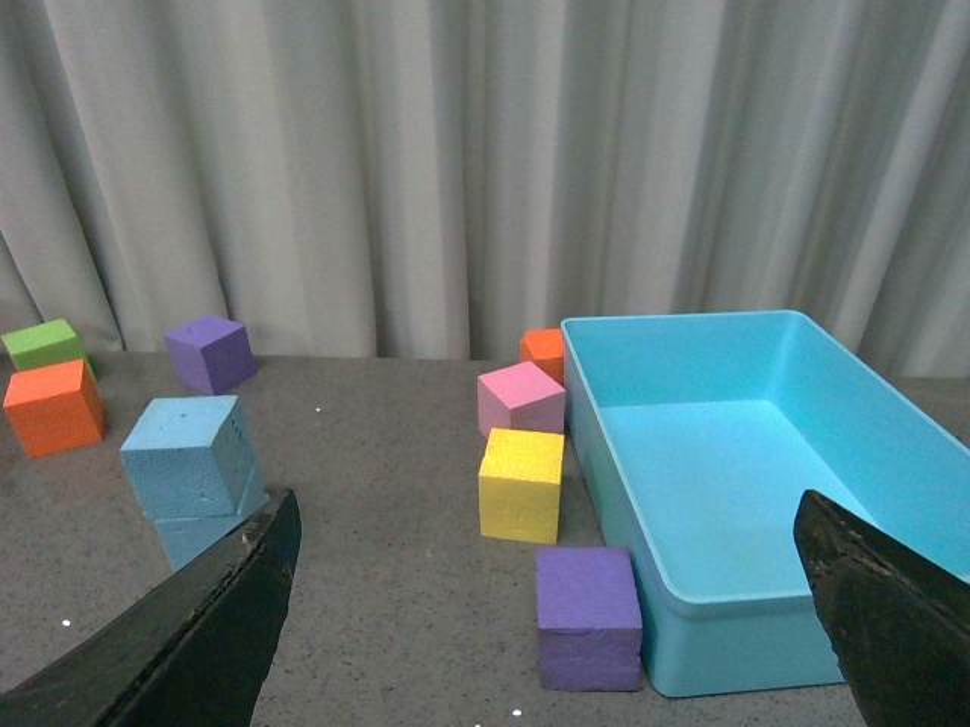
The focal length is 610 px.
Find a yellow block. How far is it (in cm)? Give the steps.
Location: (520, 476)
Edge pixels: (515, 539), (524, 430)
Size in pixels = √((524 - 515)² + (539 - 430)²) = 109 px
Actual size ≈ 8.3 cm
Depth = focal length · actual size / size in pixels = 610 · 8.3 / 109 = 46.4 cm
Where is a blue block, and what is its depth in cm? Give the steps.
Location: (187, 453)
Edge pixels: (123, 461), (253, 454)
Size in pixels = √((253 - 123)² + (461 - 454)²) = 130 px
Actual size ≈ 8.3 cm
Depth = focal length · actual size / size in pixels = 610 · 8.3 / 130 = 38.9 cm
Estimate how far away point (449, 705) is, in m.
0.351
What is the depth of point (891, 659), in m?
0.079
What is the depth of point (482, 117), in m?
0.624
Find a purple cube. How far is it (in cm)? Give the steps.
Location: (587, 606)
Edge pixels: (589, 547), (589, 689)
Size in pixels = 689 - 547 = 142 px
Actual size ≈ 8.1 cm
Depth = focal length · actual size / size in pixels = 610 · 8.1 / 142 = 34.8 cm
